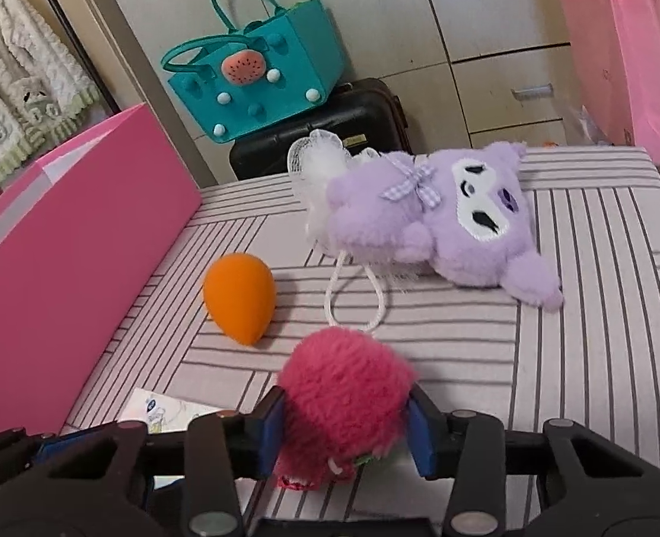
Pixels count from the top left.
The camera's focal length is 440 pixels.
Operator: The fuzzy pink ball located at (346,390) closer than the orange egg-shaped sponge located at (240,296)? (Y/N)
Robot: Y
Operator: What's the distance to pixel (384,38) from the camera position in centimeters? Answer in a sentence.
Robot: I'd say 89.4 centimeters.
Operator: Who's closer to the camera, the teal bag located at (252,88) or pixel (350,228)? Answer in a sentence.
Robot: Pixel (350,228) is nearer.
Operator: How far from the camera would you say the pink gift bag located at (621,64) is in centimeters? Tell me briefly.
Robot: 43.7 centimeters.
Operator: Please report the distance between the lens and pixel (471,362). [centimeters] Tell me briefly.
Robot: 18.0 centimeters.
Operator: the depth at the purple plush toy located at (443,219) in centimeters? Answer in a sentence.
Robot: Its depth is about 19.5 centimeters.
